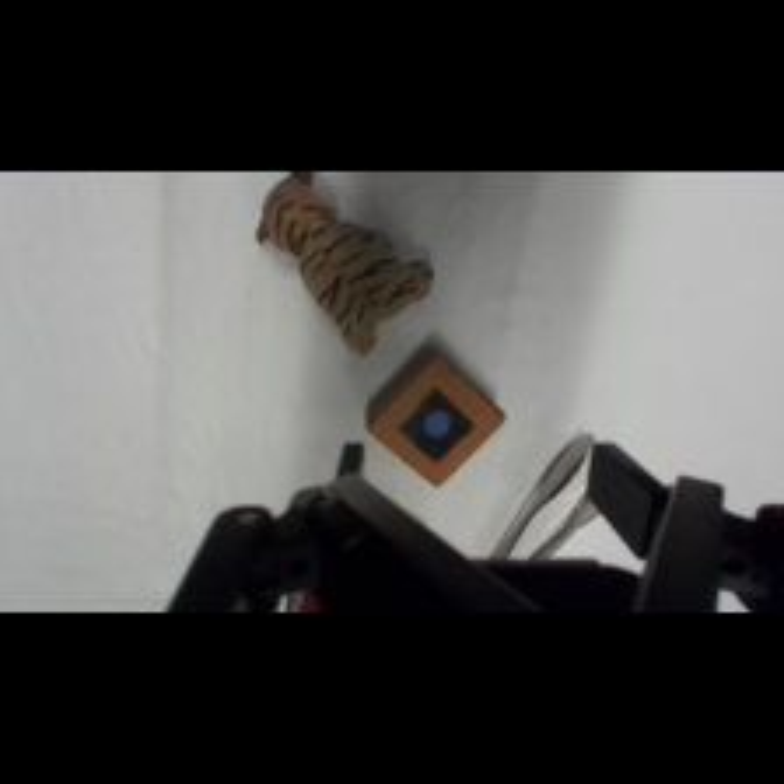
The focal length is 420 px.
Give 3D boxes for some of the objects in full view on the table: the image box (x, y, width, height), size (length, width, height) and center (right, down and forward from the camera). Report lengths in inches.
1. tiger plush toy: [259, 172, 175, 182], [5.2, 3.3, 3.2], [-1.6, -4.2, 12.8] in

